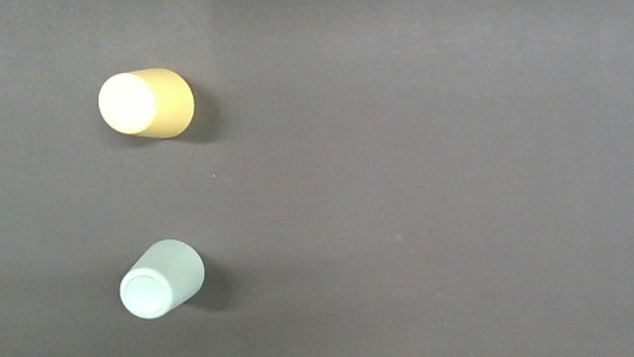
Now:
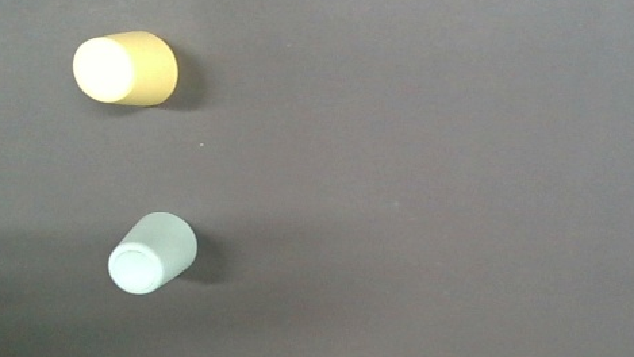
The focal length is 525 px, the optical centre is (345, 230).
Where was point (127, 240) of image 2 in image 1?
[139, 265]
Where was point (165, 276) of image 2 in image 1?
[174, 301]
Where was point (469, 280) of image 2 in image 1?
[468, 313]
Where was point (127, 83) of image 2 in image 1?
[149, 116]
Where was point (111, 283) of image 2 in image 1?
[121, 307]
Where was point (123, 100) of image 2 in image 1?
[143, 132]
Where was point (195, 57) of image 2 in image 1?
[211, 93]
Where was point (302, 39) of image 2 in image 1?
[313, 80]
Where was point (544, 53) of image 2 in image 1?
[541, 98]
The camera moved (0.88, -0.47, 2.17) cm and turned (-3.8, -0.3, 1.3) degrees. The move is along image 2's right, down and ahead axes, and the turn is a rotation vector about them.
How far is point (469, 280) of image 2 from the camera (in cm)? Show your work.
Match in image 1: (468, 313)
Lens distortion: small
With the camera's turn undone = (468, 313) rotated by (3.8, 0.3, -1.3) degrees = (471, 275)
Parallax in y = 275 - 280 = -5 px, too small to triangulate
Estimated depth ~ 61.1 cm
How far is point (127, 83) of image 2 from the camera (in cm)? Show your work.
Match in image 1: (149, 116)
Lens distortion: small
With the camera's turn undone = (149, 116) rotated by (3.8, 0.3, -1.3) degrees = (146, 84)
Parallax in x = 146 - 127 = 19 px
Pixels from centre = 146 - 345 = -199 px
Depth = (focal length * move right - pixels from centre * move ahead) / parallax = (525 * 0.88 - (-199) * 2.17) / 19 = (462 - (-431.83)) / 19 = 893.83 / 19 = 47.0 cm
